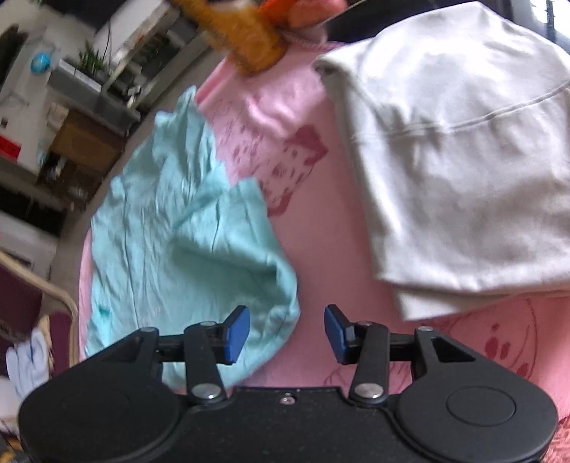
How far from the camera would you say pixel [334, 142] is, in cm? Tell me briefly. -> 24.0 cm.
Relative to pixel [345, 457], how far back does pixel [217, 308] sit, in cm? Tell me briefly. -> Looks like 20.3 cm.
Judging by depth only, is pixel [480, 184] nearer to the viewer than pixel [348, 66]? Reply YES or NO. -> YES.
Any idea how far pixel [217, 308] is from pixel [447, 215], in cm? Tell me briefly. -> 20.1 cm or so.
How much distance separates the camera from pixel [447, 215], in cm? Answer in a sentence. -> The depth is 12.9 cm.
